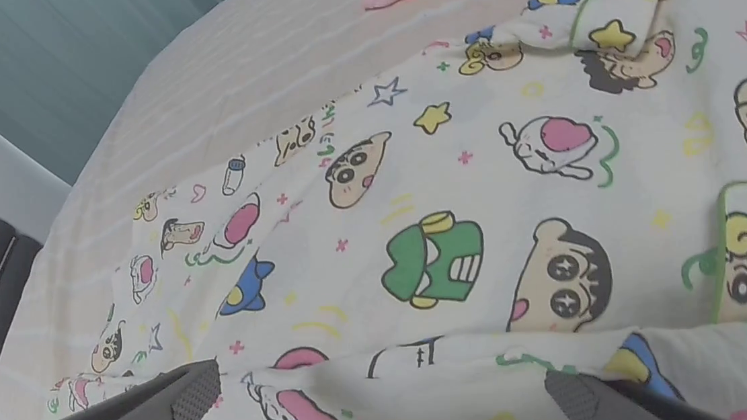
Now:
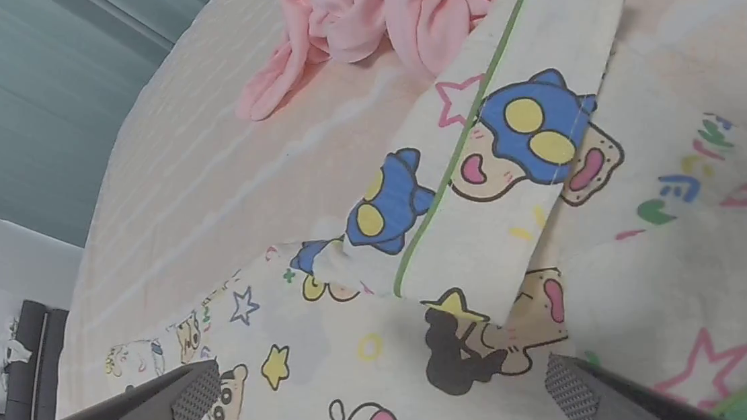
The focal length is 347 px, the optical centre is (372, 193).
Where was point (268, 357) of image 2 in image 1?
[422, 114]
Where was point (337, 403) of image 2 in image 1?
[506, 124]
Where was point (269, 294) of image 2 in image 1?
[419, 79]
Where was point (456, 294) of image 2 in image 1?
[616, 22]
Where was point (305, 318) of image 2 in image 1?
[462, 85]
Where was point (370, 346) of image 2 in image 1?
[535, 85]
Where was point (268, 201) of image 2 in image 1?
[402, 43]
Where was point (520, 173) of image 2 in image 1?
out of view
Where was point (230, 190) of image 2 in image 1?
[347, 48]
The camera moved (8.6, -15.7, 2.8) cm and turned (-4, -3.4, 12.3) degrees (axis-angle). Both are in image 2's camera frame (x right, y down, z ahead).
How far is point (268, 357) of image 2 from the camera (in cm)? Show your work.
Match in image 1: (422, 114)
Lens distortion: too large to triangulate
Depth by eye ≈ 17.5 cm
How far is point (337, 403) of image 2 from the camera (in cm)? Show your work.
Match in image 1: (506, 124)
Lens distortion: too large to triangulate
Depth by eye ≈ 14.0 cm
